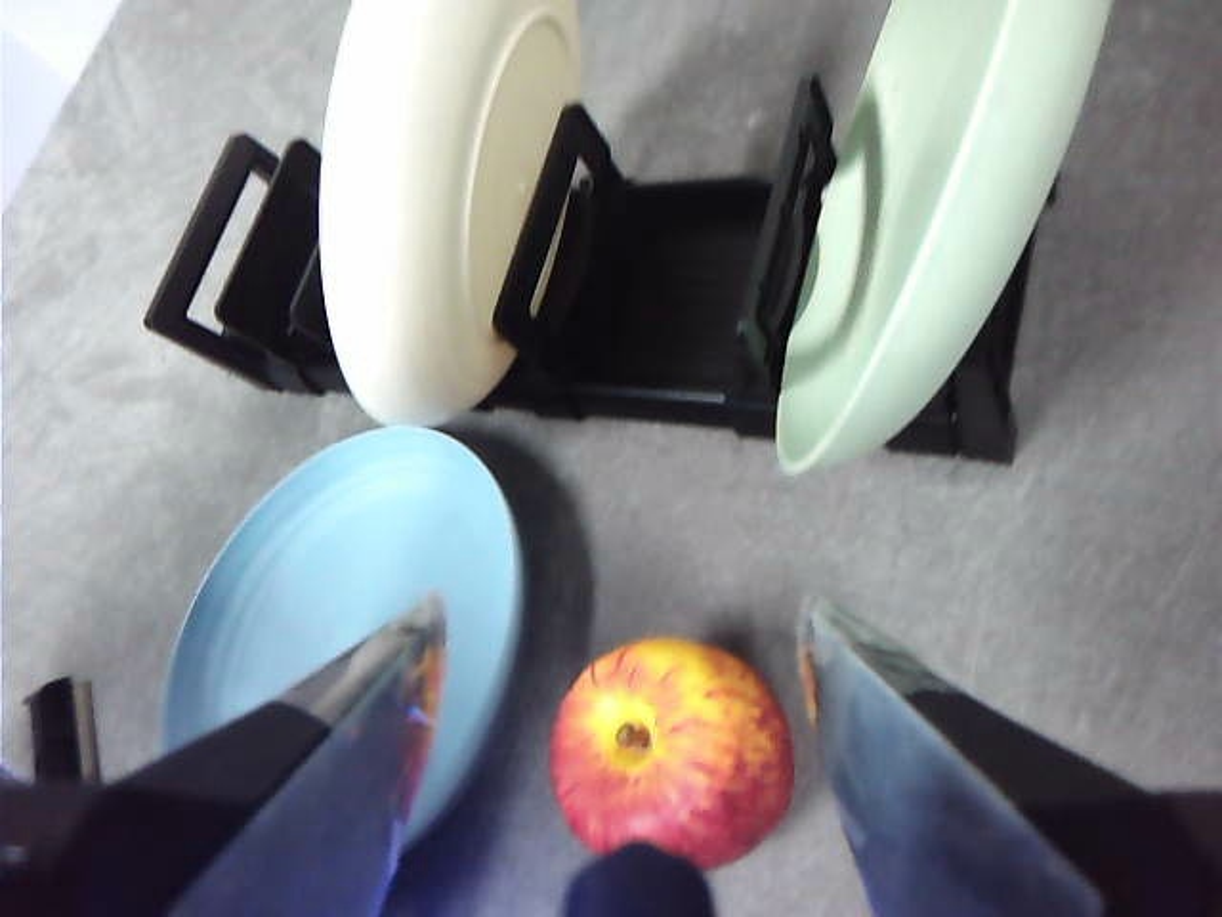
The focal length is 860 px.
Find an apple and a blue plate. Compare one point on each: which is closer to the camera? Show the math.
Apple: pixel (673, 746), depth ≈ 24.8 cm
Blue plate: pixel (392, 516), depth ≈ 41.2 cm
Depths: 24.8 < 41.2
Answer: apple
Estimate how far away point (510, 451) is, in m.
0.399
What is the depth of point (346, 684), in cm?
9.9
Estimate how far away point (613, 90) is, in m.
0.454
